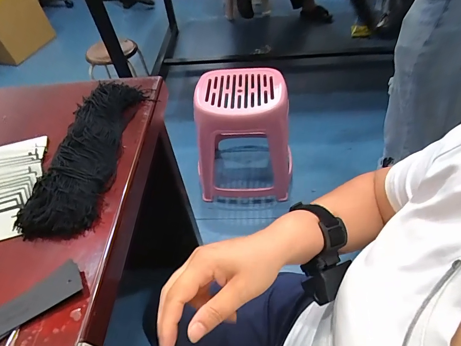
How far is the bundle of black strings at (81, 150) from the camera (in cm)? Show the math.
Endpoints: (130, 85), (44, 238)
Real span: about 25.6 cm
Apparent span = sqrt((130 - 44)^2 + (238 - 85)^2) = 176 px
Focal length: about 300 px
Distance = focal length * real span / apparent span = 300 * 25.6 / 176 = 43.6 cm
